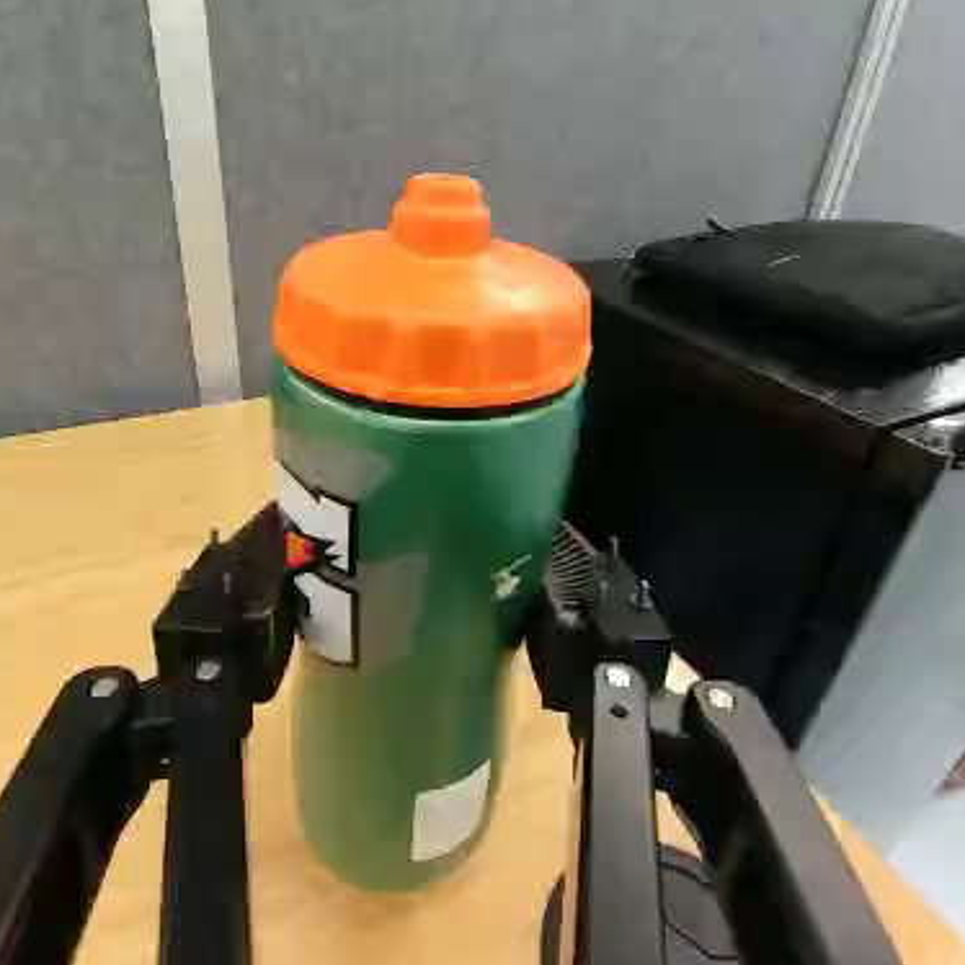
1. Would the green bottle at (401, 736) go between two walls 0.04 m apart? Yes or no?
no
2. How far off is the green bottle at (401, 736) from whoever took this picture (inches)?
It's 6.1 in away.
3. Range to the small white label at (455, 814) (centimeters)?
Around 17.9 cm.
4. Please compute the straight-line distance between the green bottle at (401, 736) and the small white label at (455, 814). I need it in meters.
0.046 m or so.
